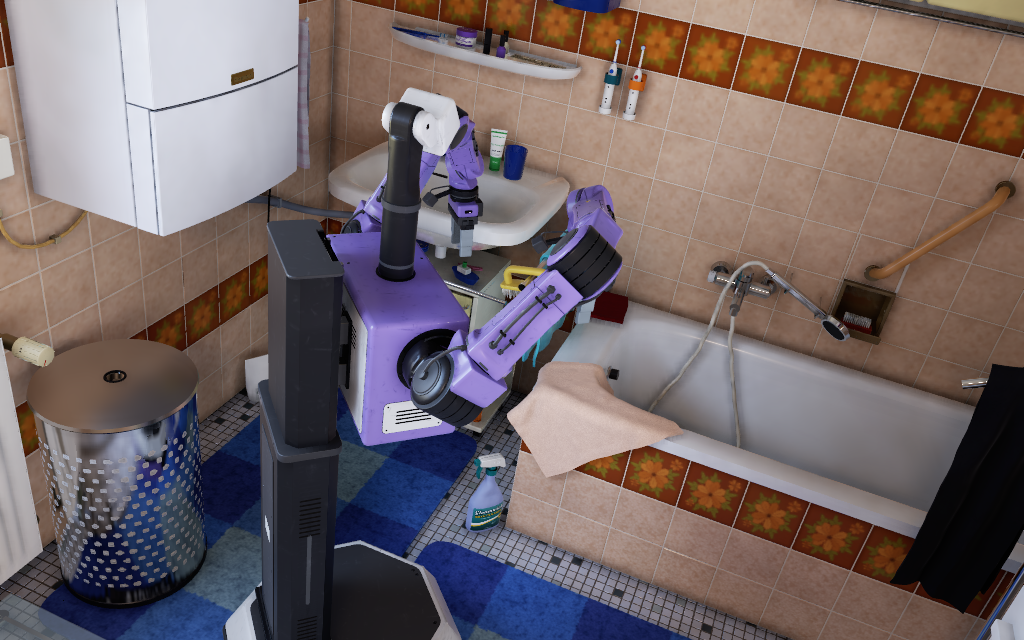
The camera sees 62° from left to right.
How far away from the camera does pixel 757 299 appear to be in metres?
2.649

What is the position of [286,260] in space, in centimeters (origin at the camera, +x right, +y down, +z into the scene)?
(-35.4, -9.3, 132.7)

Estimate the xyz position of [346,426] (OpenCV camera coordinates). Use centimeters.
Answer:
(-55.3, 35.6, 282.3)

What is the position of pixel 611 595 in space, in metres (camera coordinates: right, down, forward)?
(0.279, 0.772, 2.371)

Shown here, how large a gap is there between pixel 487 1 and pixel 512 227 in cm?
74.8

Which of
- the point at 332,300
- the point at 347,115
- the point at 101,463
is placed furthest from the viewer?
the point at 347,115

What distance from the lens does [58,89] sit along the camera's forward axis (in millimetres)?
1701

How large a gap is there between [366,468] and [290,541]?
3.641ft

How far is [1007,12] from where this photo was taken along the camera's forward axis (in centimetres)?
202.6

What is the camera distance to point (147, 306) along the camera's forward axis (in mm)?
2329

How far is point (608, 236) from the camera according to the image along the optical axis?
4.305 ft

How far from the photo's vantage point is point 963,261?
237.9 centimetres

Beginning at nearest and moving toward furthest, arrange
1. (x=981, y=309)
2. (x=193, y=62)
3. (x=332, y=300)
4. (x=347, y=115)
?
(x=332, y=300)
(x=193, y=62)
(x=981, y=309)
(x=347, y=115)

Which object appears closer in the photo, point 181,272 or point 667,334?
point 181,272

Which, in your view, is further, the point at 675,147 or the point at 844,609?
the point at 675,147

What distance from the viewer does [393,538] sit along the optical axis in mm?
2426

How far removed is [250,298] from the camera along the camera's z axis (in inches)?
110.29

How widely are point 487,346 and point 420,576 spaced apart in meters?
0.957

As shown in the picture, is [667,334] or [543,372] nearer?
[543,372]

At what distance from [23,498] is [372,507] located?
927mm

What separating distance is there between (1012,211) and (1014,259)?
0.458 ft

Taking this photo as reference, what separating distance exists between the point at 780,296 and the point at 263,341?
174.2 centimetres

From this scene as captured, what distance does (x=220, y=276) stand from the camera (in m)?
2.605
